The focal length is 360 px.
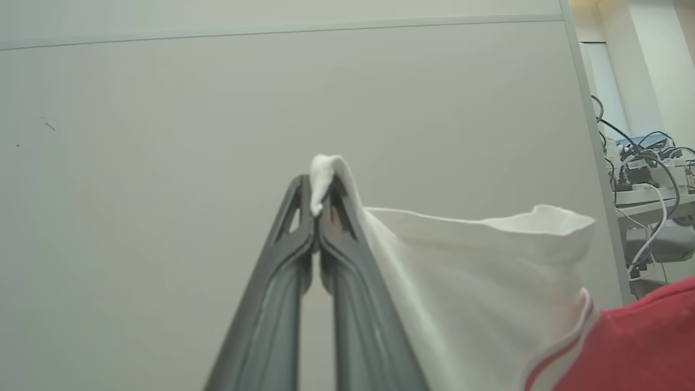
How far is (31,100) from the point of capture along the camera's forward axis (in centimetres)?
53.8

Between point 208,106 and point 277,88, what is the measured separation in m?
0.13

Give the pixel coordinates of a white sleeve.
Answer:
[479,291]

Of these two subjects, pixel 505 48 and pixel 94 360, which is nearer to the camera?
pixel 94 360

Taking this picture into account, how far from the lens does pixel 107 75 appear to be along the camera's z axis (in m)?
0.57

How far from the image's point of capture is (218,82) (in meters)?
0.61

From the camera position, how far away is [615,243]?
0.78 metres

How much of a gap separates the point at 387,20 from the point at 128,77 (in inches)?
19.55

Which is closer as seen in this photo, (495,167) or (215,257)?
(215,257)

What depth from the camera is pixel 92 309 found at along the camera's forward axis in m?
0.56

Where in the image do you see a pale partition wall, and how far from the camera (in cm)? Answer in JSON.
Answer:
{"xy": [199, 91], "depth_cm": 60.4}

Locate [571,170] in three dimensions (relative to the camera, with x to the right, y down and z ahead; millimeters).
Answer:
(442, -51, 764)

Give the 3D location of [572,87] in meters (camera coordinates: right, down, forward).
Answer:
(0.461, -0.223, 0.772)

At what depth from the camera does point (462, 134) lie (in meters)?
0.71

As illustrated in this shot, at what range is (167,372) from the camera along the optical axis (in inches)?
22.80

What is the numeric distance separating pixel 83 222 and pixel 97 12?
37.7cm

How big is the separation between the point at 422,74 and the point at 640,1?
10.529 ft

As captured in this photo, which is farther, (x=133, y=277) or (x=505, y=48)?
(x=505, y=48)

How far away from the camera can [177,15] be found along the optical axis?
599 millimetres
